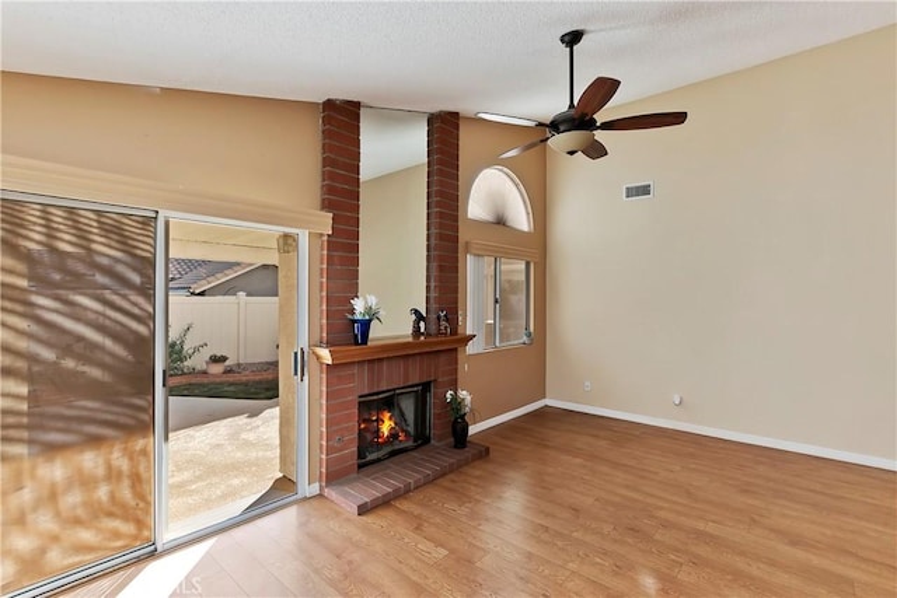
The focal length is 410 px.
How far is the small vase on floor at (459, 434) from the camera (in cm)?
377.5
